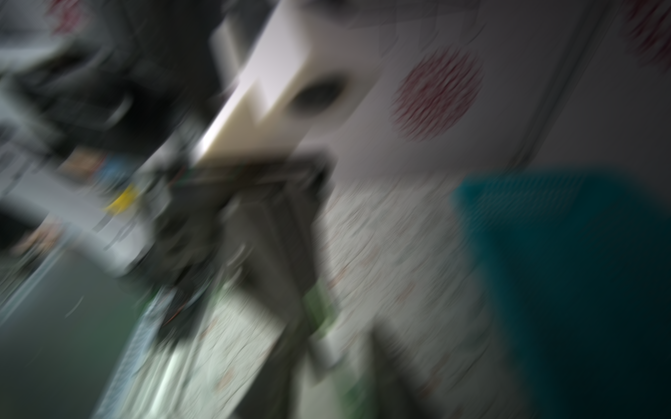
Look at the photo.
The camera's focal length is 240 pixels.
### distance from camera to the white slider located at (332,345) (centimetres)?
The scene depth at the white slider located at (332,345) is 9.5 cm.

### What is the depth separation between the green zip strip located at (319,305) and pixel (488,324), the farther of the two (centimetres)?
The distance from the camera to pixel (488,324) exceeds that to the green zip strip located at (319,305) by 27.2 cm.

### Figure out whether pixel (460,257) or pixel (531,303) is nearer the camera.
Between pixel (531,303) and pixel (460,257), the one closer to the camera is pixel (531,303).

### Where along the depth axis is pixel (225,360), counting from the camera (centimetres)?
The depth of pixel (225,360) is 39.5 cm.

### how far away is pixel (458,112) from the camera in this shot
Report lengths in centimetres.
From where the picture was taken, pixel (458,112) is about 55.0 cm away.

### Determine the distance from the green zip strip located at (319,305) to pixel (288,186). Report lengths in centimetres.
distance from the green zip strip located at (319,305) to pixel (288,186) is roughly 5.8 cm

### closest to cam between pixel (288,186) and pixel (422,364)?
Out of pixel (288,186) and pixel (422,364), closest to the camera is pixel (288,186).

